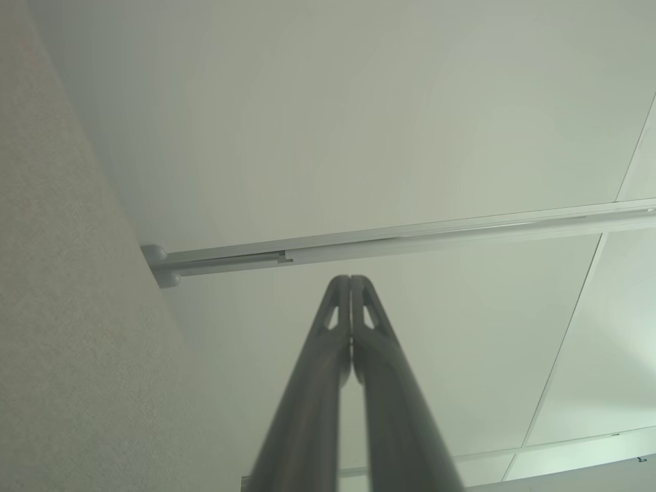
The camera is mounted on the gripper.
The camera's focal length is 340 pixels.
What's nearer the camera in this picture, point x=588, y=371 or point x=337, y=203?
I'd say point x=337, y=203.
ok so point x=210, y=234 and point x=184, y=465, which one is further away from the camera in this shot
It would be point x=210, y=234.
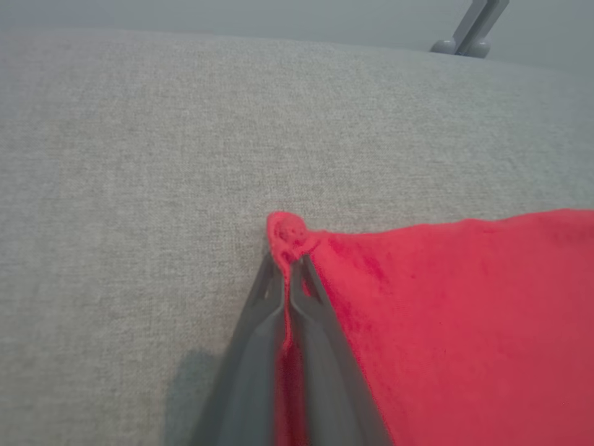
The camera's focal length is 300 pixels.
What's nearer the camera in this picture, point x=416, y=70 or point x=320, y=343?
I'd say point x=320, y=343.
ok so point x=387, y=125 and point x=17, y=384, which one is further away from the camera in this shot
It would be point x=387, y=125.
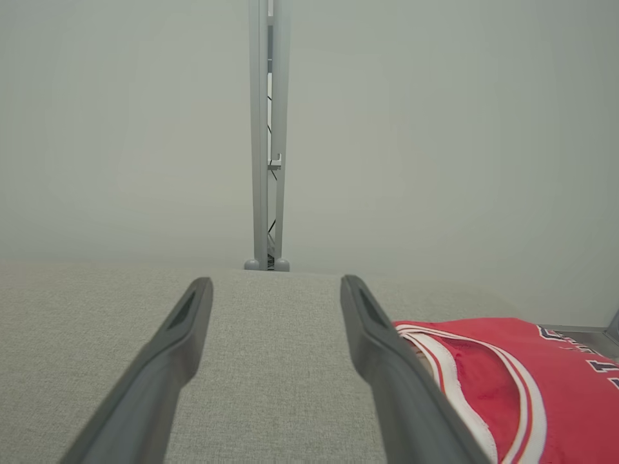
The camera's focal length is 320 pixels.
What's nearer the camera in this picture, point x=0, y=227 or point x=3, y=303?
I'd say point x=3, y=303.
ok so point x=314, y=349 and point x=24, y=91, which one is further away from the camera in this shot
It would be point x=24, y=91.
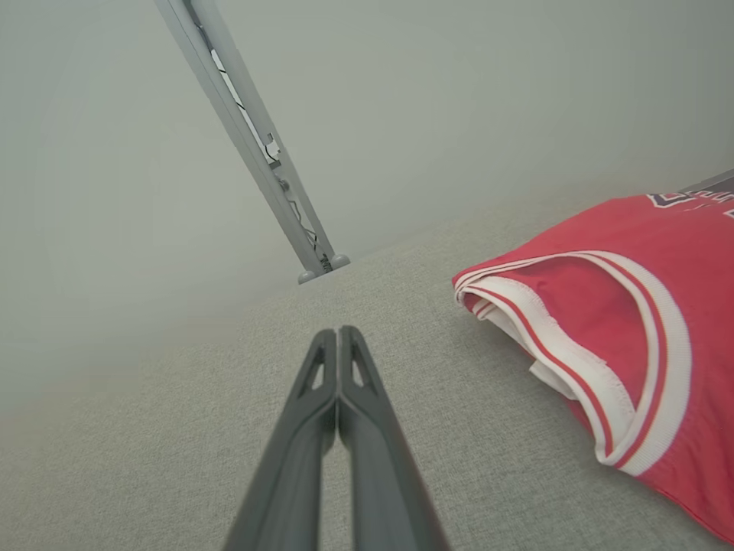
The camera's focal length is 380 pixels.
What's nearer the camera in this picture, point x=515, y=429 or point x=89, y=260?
I'd say point x=515, y=429.
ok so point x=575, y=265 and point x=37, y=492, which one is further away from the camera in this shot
It would be point x=37, y=492.
